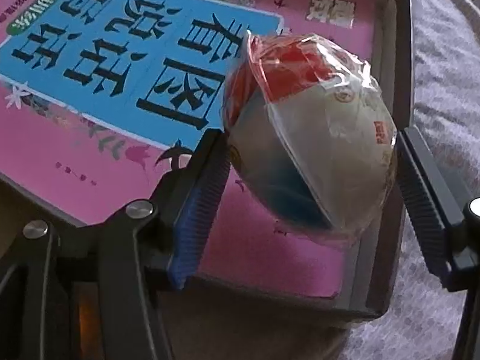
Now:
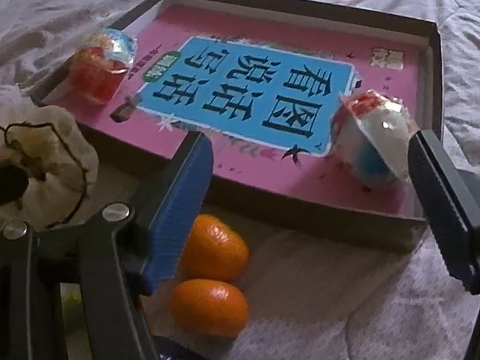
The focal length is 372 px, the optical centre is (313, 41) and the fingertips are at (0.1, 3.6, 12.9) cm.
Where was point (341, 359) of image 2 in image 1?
out of view
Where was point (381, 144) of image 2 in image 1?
[302, 148]
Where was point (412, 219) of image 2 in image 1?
[348, 309]
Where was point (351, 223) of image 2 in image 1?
[254, 297]
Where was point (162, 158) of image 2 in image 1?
out of view
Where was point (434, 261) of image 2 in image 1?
[384, 347]
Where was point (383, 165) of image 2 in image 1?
[305, 192]
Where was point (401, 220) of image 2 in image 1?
[330, 310]
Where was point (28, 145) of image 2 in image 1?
out of view
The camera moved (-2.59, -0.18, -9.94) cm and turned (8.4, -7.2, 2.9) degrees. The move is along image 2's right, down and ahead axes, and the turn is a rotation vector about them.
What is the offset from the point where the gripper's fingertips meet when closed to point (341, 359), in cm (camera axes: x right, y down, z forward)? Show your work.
In image 1: out of view, so can't triangulate
Depth by eye ≈ 13.2 cm
Right of the camera ≈ 1.4 cm
Down from the camera ≈ 15.6 cm
From the fingertips = (right, down, depth) - fingertips = (1.4, 15.6, 13.2) - (0.1, 3.6, 12.9) = (1.3, 12.0, 0.3) cm
Between the fingers? no
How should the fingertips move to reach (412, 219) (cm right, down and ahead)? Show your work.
In image 1: (348, 309)
Lens distortion: too large to triangulate
Depth by eye ≈ 17.1 cm
Right of the camera ≈ 5.1 cm
Down from the camera ≈ 9.2 cm
From the fingertips = (right, down, depth) - fingertips = (5.1, 9.2, 17.1) - (0.1, 3.6, 12.9) = (5.0, 5.6, 4.2) cm
Between the fingers? no
